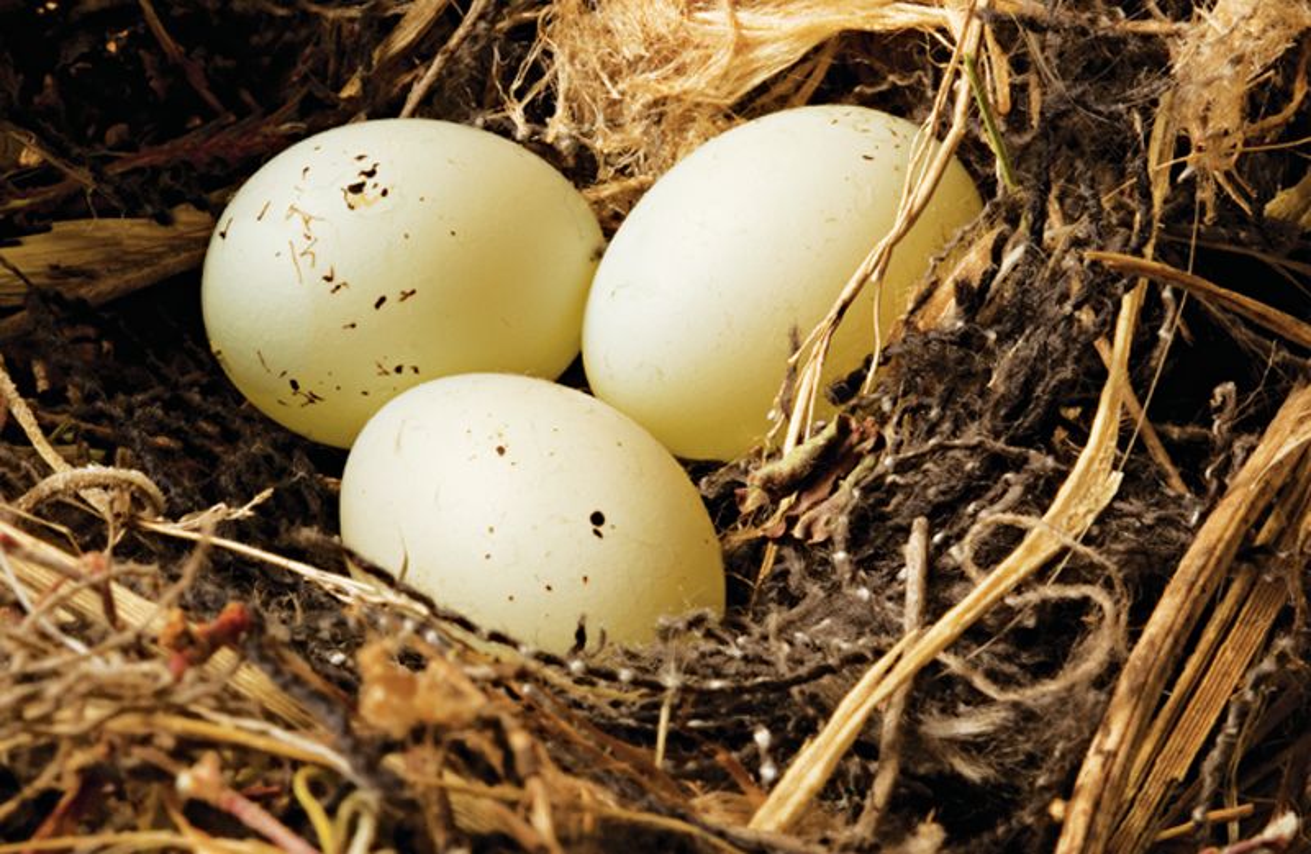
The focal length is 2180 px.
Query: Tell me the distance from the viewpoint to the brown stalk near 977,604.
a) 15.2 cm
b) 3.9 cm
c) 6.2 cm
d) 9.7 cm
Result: d) 9.7 cm
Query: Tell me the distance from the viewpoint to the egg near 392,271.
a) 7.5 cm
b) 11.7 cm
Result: b) 11.7 cm
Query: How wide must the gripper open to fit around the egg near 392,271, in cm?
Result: 1.4 cm
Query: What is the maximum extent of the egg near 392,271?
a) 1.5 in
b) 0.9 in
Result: b) 0.9 in
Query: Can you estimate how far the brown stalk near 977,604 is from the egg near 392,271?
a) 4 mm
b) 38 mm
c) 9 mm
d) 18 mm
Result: b) 38 mm
